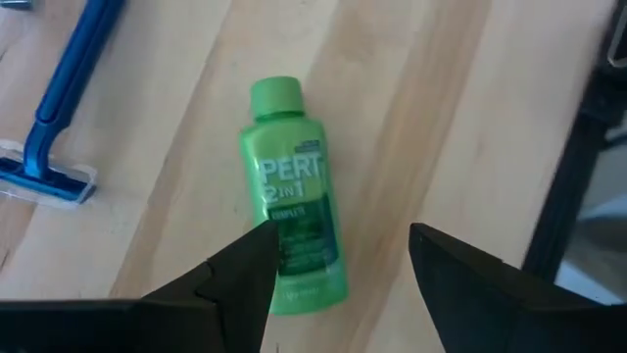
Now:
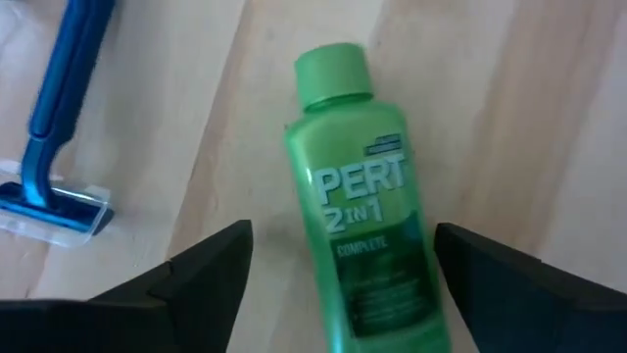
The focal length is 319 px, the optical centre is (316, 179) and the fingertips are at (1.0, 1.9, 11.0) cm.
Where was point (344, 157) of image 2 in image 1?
[280, 152]
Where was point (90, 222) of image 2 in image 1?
[78, 193]
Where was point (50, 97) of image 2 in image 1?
[57, 91]
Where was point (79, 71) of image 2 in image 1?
[85, 69]
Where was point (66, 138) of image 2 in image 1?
[65, 125]
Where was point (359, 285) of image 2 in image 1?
[285, 240]
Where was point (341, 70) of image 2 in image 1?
[283, 94]
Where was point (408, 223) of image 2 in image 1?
[321, 200]
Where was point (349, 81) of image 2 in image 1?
[288, 102]
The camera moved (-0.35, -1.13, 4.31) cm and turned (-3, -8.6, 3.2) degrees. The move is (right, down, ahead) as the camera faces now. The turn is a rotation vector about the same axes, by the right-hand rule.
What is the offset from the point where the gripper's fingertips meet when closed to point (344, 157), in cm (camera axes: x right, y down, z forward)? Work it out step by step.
Match in image 1: (280, 152)
Lens distortion: small
Without the rotation = (280, 152) rotated by (3, 8.6, -3.2) degrees = (326, 136)
Parallax in y = 136 − 157 = -21 px
Pixels from centre = 136 − 179 = -43 px
Depth = (focal length × move down − pixels from centre × move ahead) ÷ parallax = (319 × (-1.13) − (-43) × 4.31) ÷ (-21) = (-360.47 − (-185.33)) ÷ (-21) = -175.14 ÷ (-21) = 8.3 cm
Right of the camera = (x − centre x) × depth ÷ focal length = (344 − 316) × 8.3 ÷ 319 = 0.7 cm
Down from the camera = (y − centre y) × depth ÷ focal length = (157 − 179) × 8.3 ÷ 319 = -0.6 cm
From the fingertips = (right, down, depth) − fingertips = (0.7, -0.6, 8.3) − (1.0, 1.9, 11.0) = (-0.3, -2.5, -2.7) cm
Is that point where the fingertips would close? no
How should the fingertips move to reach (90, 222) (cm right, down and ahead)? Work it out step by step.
Match in image 1: (78, 193)
Lens distortion: small
Without the rotation = (78, 193) rotated by (3, 8.6, -3.2) degrees = (146, 187)
Parallax in x = 146 − 90 = 56 px
Pixels from centre = 146 − 316 = -170 px
Depth = (focal length × move right − pixels from centre × move ahead) ÷ parallax = (319 × (-0.35) − (-170) × 4.31) ÷ 56 = (-111.65 − (-732.7)) ÷ 56 = 621.05 ÷ 56 = 11.1 cm
Right of the camera = (x − centre x) × depth ÷ focal length = (90 − 316) × 11.1 ÷ 319 = -7.9 cm
Down from the camera = (y − centre y) × depth ÷ focal length = (222 − 179) × 11.1 ÷ 319 = 1.5 cm
From the fingertips = (right, down, depth) − fingertips = (-7.9, 1.5, 11.1) − (1.0, 1.9, 11.0) = (-8.9, -0.4, 0.1) cm
Is that point where the fingertips would close? no
